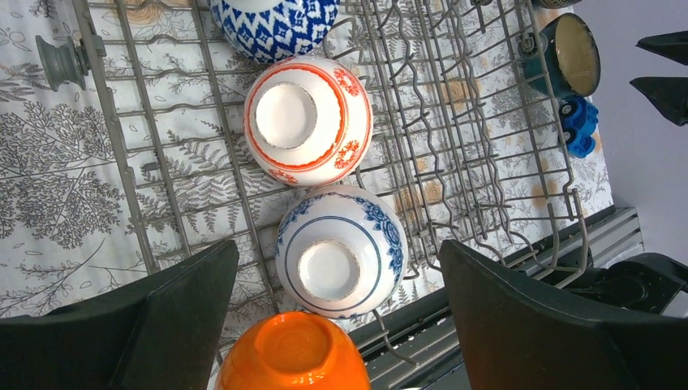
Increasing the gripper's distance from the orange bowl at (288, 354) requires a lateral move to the right.
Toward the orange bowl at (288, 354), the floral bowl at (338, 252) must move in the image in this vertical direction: down.
